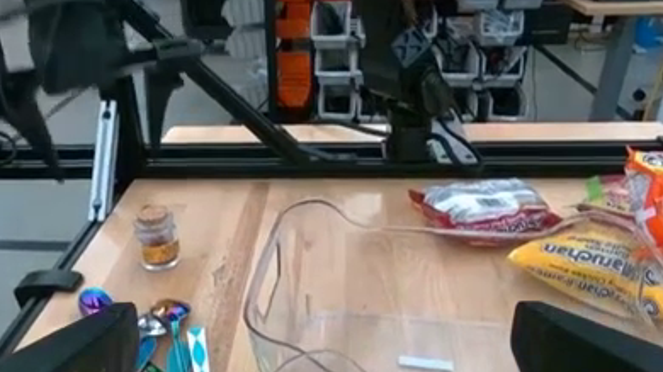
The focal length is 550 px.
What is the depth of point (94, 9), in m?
0.363
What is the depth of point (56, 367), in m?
0.076
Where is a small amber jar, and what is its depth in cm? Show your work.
Location: (157, 231)
Endpoints: (151, 206), (163, 268)
Span in the image = sqrt((163 - 151)^2 + (268 - 206)^2) = 63 px
Real span ≈ 6.2 cm
Distance = focal length * real span / span in the image = 550 * 6.2 / 63 = 54.1 cm
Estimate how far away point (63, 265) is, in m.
0.560
